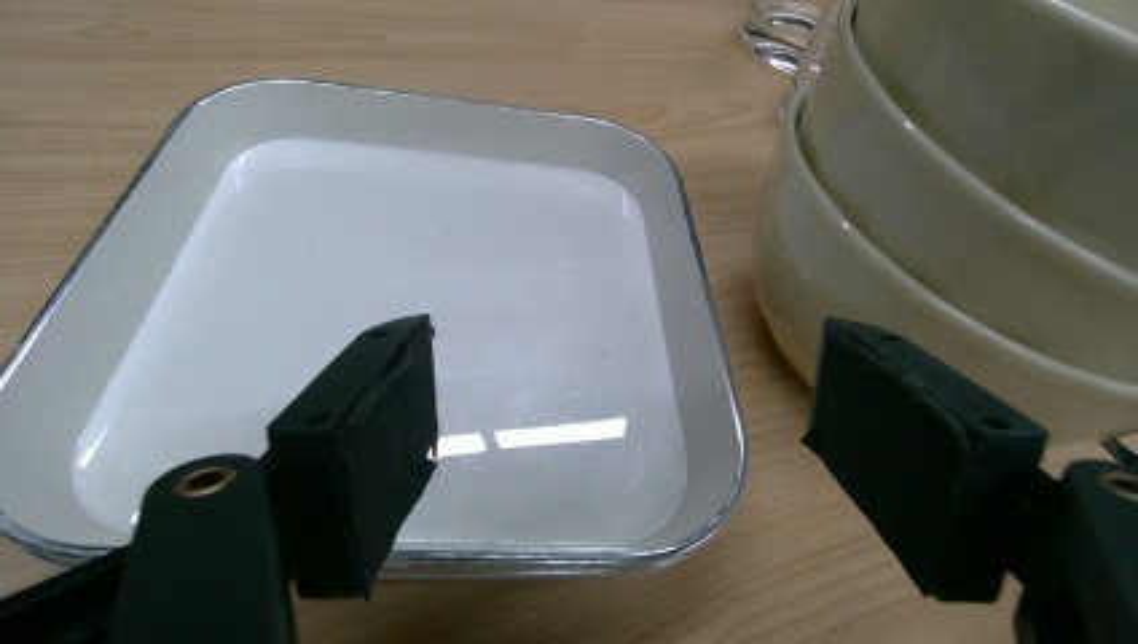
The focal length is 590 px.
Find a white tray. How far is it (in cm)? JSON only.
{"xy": [334, 207], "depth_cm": 18.0}
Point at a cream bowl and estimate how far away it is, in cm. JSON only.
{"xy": [822, 272], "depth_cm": 13.6}
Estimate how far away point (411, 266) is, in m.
0.171
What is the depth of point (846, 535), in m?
0.151
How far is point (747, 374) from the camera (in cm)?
17.9
